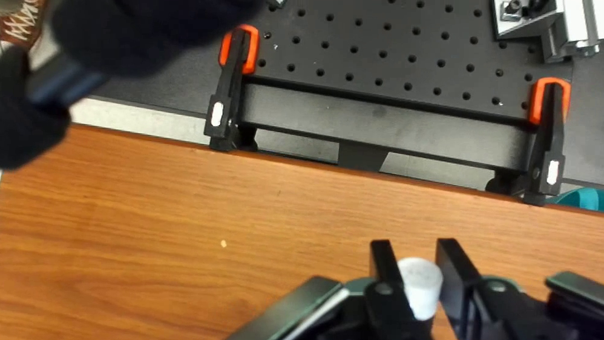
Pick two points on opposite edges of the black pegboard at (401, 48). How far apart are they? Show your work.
True span ≈ 27.1 cm
Opposite edges: (260, 32), (572, 68)
Span in the image = √((572 - 260)² + (68 - 32)²) = 314 px
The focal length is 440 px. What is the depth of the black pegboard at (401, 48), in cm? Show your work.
Depth = focal length · true span / span in the image = 440 · 27.1 / 314 = 38.0 cm
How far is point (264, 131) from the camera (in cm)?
41.7
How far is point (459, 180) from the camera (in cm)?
41.7
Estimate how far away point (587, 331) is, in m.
0.121
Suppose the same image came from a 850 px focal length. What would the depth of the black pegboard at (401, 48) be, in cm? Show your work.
Depth = focal length · true span / span in the image = 850 · 27.1 / 314 = 73.4 cm
